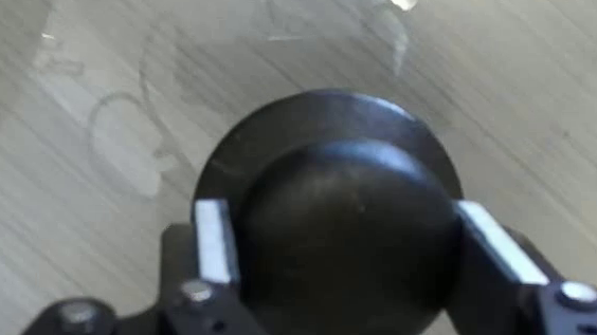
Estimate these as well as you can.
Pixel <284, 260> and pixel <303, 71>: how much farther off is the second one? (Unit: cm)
About 7.2 cm further away.
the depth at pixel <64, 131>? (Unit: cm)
Depth: 22.6 cm.
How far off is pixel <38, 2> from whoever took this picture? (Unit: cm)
It's roughly 21.7 cm from the lens.
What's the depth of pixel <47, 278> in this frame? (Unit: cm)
That's 23.1 cm.
